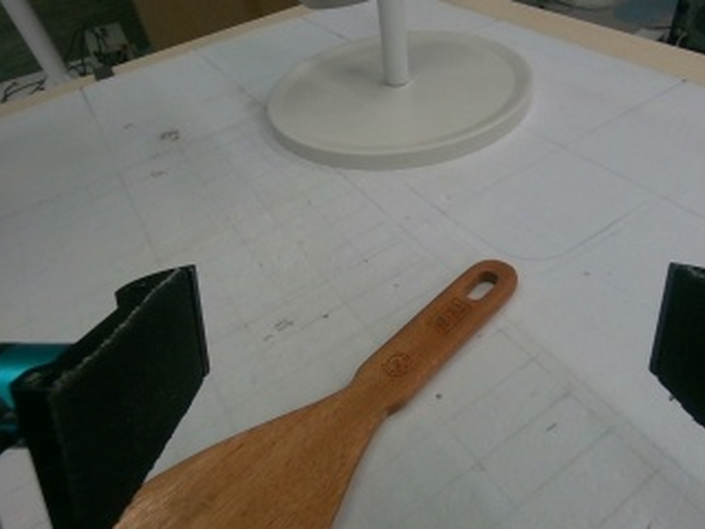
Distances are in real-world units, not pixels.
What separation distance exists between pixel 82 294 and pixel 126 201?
85mm

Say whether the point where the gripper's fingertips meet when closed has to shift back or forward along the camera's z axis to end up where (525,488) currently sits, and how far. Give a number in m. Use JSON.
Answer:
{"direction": "forward", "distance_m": 0.053}

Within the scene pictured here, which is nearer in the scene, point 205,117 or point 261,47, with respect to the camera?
point 205,117

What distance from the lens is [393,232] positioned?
0.889ft

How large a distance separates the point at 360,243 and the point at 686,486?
17.9 cm

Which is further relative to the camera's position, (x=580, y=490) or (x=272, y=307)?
(x=272, y=307)

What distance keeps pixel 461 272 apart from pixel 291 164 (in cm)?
15.7

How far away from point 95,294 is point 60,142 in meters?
0.218

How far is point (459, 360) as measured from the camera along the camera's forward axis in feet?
0.675

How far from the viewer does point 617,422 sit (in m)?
0.175

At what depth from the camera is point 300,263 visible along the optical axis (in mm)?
264

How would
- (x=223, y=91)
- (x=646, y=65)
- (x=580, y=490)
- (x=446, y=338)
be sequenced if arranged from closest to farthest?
(x=580, y=490) < (x=446, y=338) < (x=646, y=65) < (x=223, y=91)

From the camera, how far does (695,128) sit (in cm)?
29.6

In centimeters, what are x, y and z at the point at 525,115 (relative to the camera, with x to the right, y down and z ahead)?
(12.4, -10.6, 33.5)

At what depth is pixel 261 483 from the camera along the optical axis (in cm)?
17.5

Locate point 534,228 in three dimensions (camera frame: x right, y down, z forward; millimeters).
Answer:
(99, -20, 255)

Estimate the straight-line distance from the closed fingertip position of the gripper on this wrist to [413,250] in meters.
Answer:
0.148

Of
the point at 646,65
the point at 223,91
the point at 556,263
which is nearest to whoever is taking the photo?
the point at 556,263

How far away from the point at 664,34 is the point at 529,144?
5.960ft

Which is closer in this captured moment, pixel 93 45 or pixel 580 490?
pixel 580 490

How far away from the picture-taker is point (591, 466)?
166 millimetres

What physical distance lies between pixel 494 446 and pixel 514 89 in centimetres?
26.8

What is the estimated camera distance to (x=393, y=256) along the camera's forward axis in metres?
0.257

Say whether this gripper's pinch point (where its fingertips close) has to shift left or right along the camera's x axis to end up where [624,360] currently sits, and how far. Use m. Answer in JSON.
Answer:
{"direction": "right", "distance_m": 0.098}

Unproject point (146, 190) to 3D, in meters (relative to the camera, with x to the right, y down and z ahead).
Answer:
(-0.144, -0.052, 0.343)

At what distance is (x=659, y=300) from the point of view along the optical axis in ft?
0.688

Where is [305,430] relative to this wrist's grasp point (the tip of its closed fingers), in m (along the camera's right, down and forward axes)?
(-0.033, 0.058, 0.074)
